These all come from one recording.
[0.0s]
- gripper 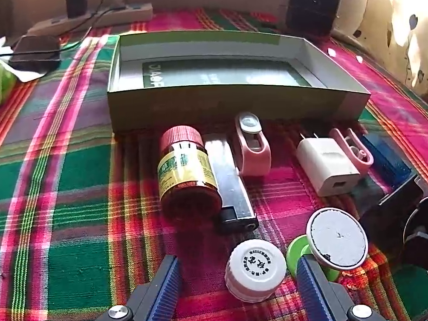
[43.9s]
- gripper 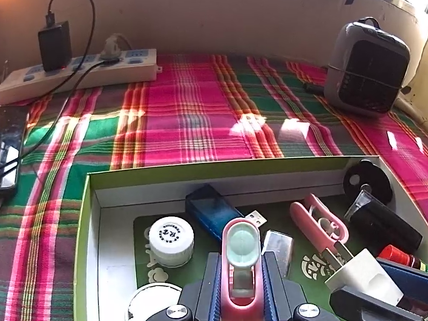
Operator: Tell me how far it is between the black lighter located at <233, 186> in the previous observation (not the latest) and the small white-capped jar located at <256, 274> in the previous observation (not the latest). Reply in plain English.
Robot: The real-world distance between the black lighter located at <233, 186> in the previous observation (not the latest) and the small white-capped jar located at <256, 274> in the previous observation (not the latest) is approximately 59 millimeters.
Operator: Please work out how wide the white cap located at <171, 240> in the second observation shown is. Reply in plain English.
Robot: For the white cap located at <171, 240> in the second observation shown, the width is 27 millimeters.
